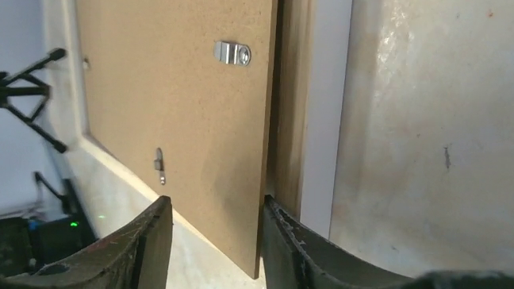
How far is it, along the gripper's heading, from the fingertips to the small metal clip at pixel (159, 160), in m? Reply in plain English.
0.070 m forward.
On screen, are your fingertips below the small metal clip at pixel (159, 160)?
Yes.
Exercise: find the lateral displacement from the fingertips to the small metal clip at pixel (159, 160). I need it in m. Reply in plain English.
It comes to 0.042 m left.
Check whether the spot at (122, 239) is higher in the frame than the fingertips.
No.
